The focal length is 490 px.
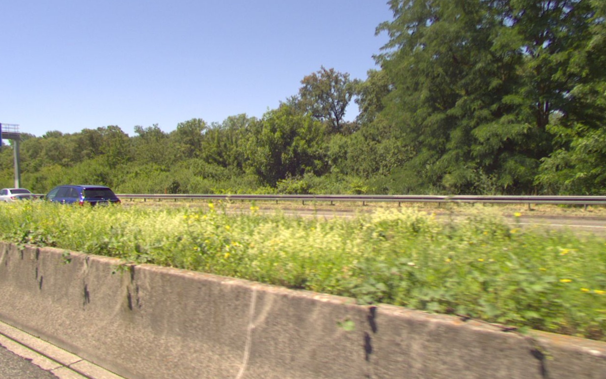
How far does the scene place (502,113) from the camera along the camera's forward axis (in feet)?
83.2

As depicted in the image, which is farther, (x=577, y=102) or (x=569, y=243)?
(x=577, y=102)

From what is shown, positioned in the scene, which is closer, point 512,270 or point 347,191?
point 512,270

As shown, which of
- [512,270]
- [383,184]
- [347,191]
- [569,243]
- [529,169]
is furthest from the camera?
[347,191]

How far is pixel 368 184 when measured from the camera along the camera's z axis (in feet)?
95.4

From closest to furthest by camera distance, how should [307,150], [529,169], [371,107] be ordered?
[529,169]
[307,150]
[371,107]

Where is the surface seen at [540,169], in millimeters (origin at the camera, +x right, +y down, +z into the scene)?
(10937, -913, 23396)

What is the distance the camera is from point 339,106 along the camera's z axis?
257 feet

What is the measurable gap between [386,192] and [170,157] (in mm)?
33401

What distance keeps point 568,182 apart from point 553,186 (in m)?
3.05

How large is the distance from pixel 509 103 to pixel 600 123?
478cm

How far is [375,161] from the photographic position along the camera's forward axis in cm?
3141

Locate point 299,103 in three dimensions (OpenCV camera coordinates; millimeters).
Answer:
(-536, -13028, 76223)

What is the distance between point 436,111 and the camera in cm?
2559

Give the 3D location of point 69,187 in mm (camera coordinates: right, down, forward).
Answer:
(-24834, -192, 50642)

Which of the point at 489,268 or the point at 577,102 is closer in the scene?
the point at 489,268

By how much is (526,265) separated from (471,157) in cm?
2304

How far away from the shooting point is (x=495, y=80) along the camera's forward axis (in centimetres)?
2354

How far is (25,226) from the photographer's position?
6158 millimetres

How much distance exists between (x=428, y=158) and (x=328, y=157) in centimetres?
1068

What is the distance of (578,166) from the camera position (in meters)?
22.0

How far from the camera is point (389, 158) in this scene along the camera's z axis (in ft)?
101

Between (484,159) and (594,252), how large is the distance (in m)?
22.3
